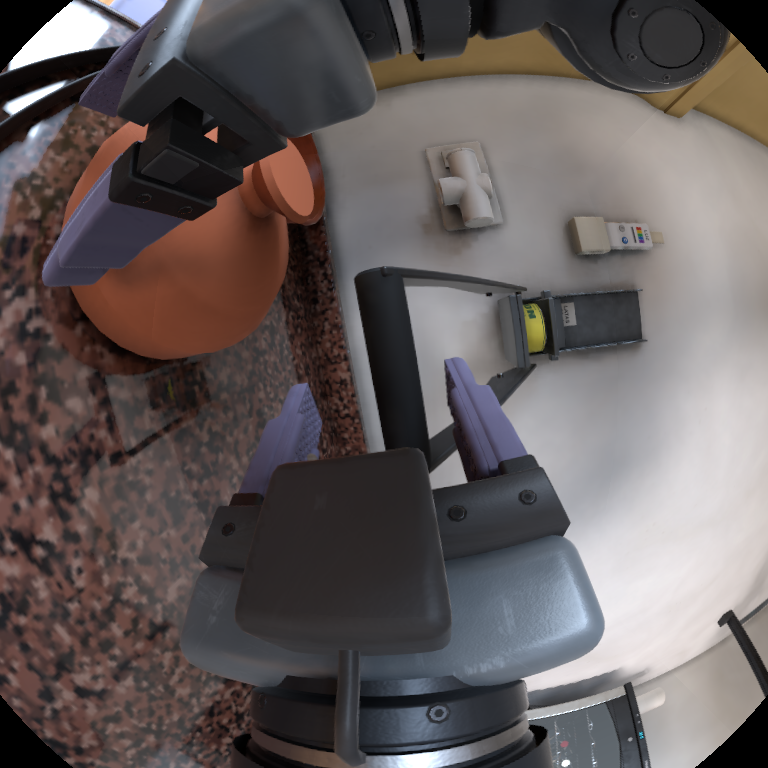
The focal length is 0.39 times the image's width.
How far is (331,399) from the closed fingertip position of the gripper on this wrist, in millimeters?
336

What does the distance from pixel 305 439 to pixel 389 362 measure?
0.055m

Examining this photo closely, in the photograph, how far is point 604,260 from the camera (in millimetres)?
358

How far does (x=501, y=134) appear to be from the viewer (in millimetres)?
345

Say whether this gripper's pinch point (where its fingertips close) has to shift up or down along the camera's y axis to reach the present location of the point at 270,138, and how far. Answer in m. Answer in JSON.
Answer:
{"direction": "up", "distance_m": 0.073}

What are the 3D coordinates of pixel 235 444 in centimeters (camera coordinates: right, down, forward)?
(-14.5, 5.9, 26.1)

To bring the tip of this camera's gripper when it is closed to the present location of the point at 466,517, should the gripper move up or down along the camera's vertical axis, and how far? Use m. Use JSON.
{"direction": "down", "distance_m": 0.026}

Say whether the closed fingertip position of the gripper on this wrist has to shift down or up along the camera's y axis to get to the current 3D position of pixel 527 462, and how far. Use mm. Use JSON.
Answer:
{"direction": "down", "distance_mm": 19}

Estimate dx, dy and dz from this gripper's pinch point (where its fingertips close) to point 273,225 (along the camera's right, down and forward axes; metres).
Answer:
(-0.077, -0.118, 0.024)

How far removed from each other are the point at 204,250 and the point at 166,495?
0.573 feet

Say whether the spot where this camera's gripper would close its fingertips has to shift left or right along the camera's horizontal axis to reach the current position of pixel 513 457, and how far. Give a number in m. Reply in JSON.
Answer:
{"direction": "right", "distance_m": 0.043}

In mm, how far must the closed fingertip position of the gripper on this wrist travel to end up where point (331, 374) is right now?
326

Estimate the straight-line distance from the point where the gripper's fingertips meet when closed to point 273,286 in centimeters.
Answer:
12.2

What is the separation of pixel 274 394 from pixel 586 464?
20.34 inches

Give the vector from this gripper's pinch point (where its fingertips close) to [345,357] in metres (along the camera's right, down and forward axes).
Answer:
(-0.058, -0.046, 0.304)

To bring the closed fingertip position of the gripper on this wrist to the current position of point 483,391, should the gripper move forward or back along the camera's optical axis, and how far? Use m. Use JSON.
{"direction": "back", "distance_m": 0.041}

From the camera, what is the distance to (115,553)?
114 mm

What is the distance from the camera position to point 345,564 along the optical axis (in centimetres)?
3.7

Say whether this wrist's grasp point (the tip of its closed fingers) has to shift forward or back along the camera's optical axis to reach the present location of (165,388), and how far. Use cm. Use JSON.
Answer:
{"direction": "forward", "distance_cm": 3.1}

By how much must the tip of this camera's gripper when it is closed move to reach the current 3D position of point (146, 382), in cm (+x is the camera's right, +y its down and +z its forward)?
(-17.3, -0.6, 1.3)
